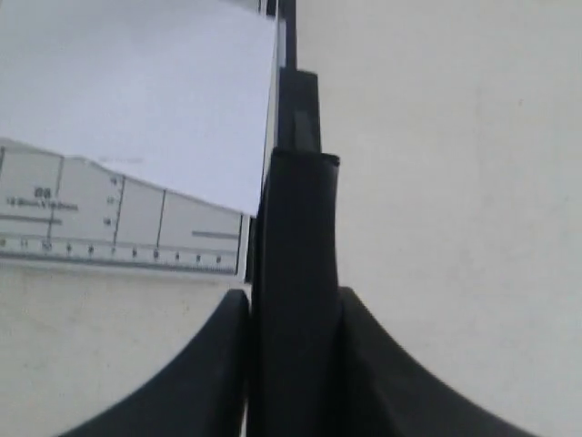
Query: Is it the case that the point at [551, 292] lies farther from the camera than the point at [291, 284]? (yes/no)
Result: yes
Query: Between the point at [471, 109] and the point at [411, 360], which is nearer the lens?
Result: the point at [411, 360]
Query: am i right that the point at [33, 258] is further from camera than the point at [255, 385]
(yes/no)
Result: yes
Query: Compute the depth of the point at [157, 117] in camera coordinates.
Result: 9.3in
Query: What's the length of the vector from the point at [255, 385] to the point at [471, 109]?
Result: 10.8in
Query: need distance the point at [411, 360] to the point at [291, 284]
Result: 1.1in
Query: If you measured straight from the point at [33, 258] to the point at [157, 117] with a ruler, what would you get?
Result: 3.6in
